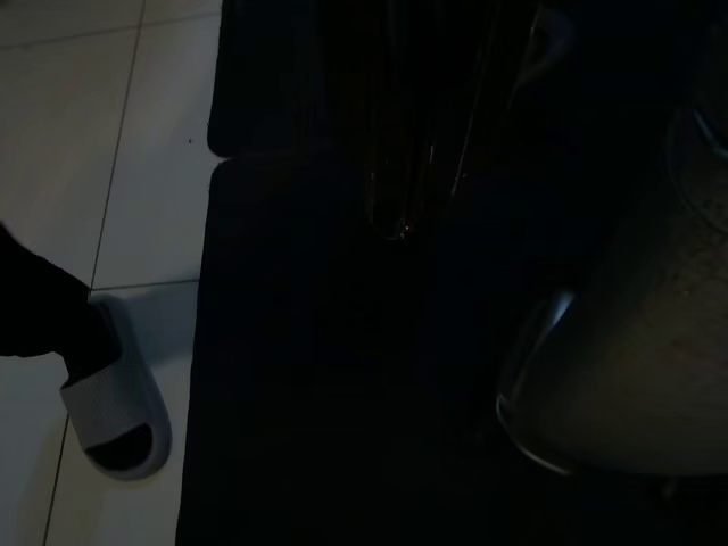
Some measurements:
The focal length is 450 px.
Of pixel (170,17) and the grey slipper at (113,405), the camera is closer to the grey slipper at (113,405).
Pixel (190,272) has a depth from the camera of 660 millimeters.
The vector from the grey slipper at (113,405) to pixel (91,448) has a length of 61 millimeters.
